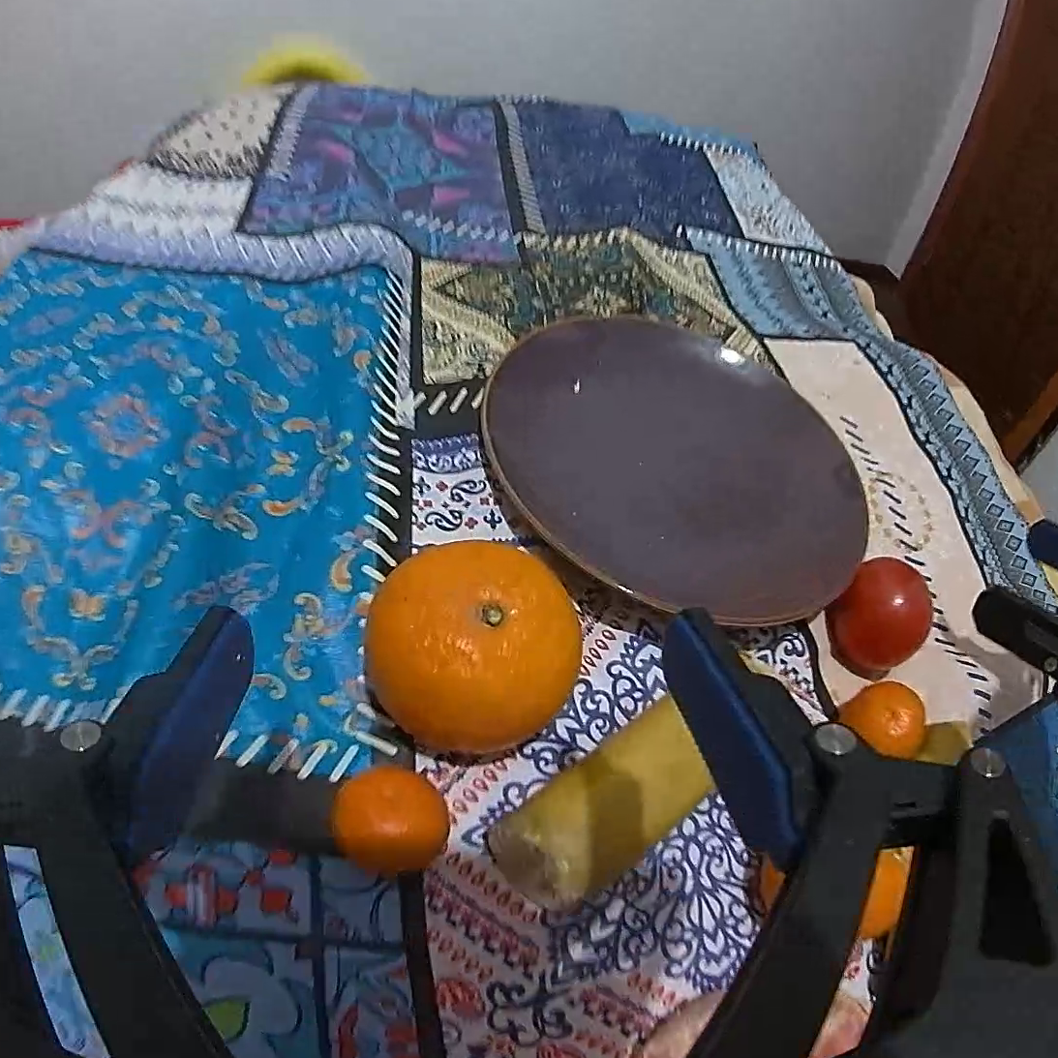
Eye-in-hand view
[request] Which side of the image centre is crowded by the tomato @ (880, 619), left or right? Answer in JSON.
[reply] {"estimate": "right"}
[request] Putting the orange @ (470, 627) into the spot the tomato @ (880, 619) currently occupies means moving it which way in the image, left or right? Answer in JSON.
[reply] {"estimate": "right"}
